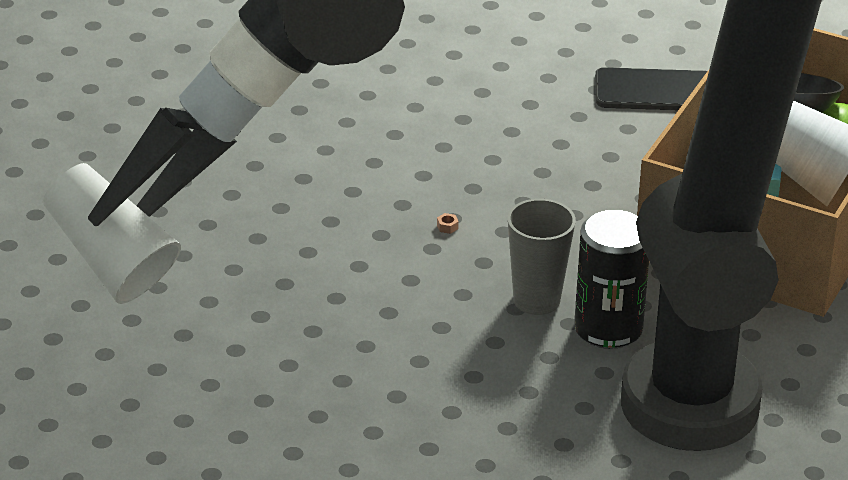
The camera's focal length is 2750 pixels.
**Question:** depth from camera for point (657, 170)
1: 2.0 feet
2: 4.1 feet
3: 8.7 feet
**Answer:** 3: 8.7 feet

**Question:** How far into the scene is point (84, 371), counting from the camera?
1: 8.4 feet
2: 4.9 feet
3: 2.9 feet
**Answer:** 1: 8.4 feet

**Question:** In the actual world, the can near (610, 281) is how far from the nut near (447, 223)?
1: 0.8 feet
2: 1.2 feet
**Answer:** 1: 0.8 feet

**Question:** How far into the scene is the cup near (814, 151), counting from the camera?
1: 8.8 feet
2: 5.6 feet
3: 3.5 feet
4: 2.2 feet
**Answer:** 1: 8.8 feet

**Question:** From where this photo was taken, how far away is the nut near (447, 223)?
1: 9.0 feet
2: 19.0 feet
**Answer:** 1: 9.0 feet

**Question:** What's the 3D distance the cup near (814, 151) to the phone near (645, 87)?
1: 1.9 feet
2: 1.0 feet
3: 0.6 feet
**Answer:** 2: 1.0 feet

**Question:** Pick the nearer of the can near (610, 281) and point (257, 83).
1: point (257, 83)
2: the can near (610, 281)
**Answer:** 1: point (257, 83)

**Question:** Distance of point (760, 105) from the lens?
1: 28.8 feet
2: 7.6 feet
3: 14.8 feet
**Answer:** 2: 7.6 feet

